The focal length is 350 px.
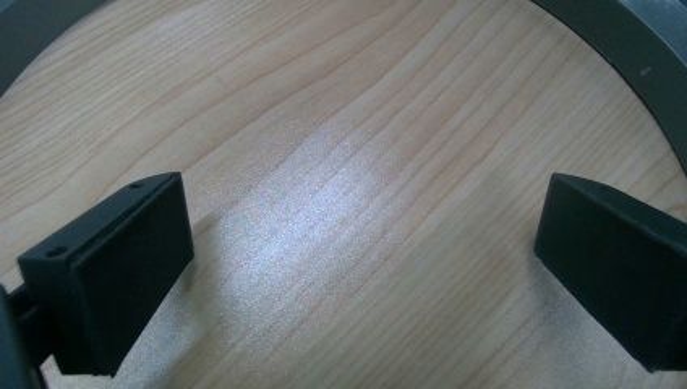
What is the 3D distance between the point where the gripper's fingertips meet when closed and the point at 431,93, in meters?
0.048

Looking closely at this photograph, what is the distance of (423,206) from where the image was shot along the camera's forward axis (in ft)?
0.348

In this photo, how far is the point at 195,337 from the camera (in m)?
0.089

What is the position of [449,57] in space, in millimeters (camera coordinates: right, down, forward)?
(40, -50, 129)

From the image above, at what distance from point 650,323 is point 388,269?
0.182 feet

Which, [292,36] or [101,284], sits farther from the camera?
[292,36]

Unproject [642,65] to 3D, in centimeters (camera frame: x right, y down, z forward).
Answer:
(10.8, -4.6, 12.5)

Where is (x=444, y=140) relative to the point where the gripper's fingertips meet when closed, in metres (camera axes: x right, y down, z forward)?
(0.023, -0.024, 0.003)

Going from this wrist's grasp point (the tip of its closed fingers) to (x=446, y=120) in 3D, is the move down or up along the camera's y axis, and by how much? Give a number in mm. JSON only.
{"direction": "up", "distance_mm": 31}

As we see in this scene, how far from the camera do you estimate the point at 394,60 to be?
0.127 meters

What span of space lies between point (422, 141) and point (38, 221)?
0.381ft

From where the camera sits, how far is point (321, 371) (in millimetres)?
88

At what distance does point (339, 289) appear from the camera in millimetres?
96

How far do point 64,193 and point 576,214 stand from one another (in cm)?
13.5

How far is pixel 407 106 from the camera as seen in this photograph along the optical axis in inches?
4.72

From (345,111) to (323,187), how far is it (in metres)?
0.029

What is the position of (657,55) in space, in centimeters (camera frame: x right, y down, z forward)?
(11.0, -4.8, 12.2)

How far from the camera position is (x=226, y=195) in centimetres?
10.4

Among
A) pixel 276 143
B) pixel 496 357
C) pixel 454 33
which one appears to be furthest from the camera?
pixel 454 33

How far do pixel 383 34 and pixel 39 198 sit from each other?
4.89 inches

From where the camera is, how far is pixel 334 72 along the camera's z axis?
0.124m

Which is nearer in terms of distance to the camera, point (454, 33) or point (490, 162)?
point (490, 162)

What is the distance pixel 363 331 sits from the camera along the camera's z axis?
0.092 m

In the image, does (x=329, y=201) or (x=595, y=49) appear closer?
(x=329, y=201)

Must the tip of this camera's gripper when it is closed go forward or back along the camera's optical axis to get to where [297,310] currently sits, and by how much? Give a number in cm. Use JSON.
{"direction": "back", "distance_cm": 2.0}

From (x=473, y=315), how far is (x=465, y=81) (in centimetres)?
8.0

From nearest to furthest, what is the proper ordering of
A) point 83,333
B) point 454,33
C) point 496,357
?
point 83,333 < point 496,357 < point 454,33
